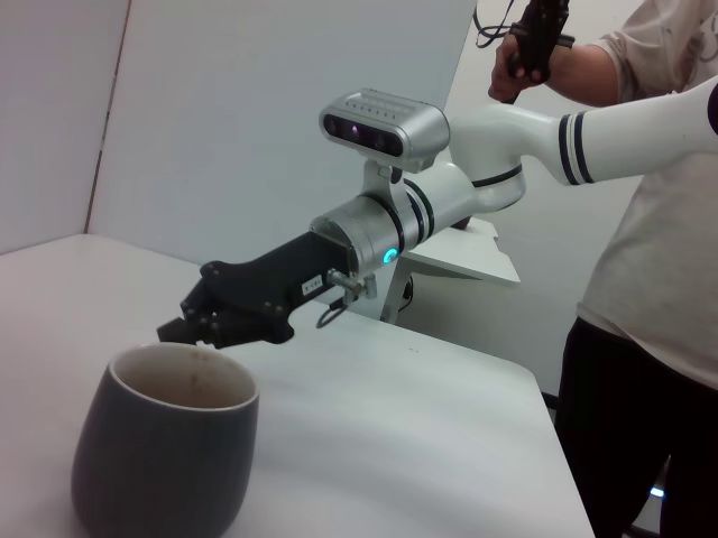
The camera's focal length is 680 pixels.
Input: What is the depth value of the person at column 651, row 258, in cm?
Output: Roughly 84.4 cm.
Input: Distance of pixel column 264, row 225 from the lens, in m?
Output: Roughly 0.852 m.
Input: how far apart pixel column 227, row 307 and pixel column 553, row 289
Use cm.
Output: Roughly 221.6 cm.
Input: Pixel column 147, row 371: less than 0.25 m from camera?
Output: No.
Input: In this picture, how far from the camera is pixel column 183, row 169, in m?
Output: Roughly 0.847 m.
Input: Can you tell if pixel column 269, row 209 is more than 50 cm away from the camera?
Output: Yes.
